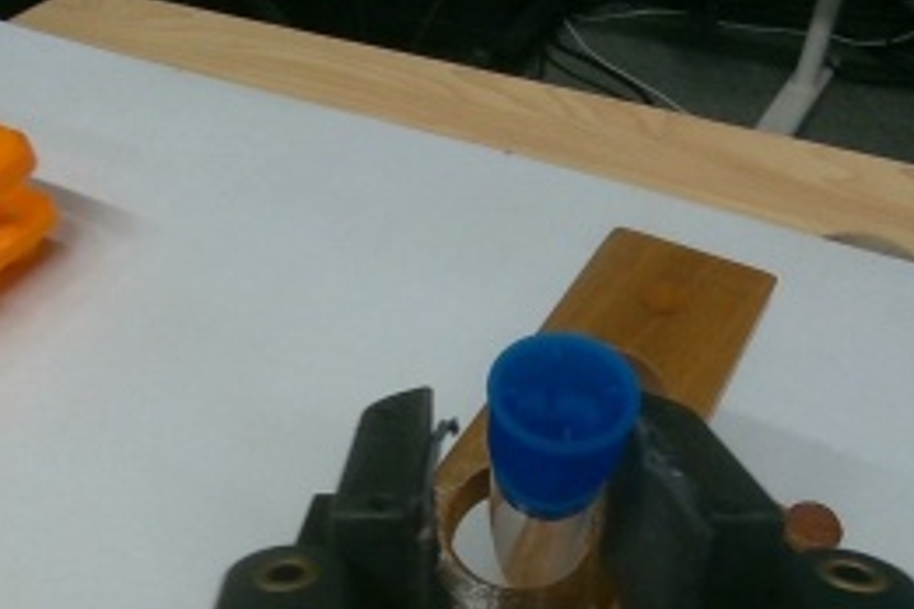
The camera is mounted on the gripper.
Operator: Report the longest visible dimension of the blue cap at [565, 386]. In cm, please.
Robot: Best guess, 1.8 cm.
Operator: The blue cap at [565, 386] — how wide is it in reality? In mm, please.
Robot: Best guess: 12 mm.
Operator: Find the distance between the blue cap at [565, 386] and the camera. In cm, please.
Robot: Roughly 7.1 cm.
